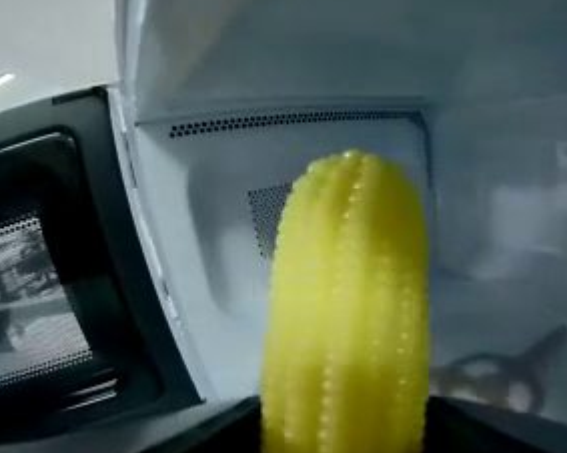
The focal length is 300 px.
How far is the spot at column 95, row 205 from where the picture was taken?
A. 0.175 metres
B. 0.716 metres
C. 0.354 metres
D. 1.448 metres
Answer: A
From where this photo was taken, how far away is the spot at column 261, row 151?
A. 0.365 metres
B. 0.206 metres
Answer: B
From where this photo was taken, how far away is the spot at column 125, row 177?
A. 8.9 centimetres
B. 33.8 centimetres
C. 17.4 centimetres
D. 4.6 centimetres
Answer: C
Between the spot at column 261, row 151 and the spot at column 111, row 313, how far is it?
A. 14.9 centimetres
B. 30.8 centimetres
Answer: A
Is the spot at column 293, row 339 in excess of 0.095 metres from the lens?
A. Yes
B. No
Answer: B
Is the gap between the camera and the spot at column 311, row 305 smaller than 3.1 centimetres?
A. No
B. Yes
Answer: A
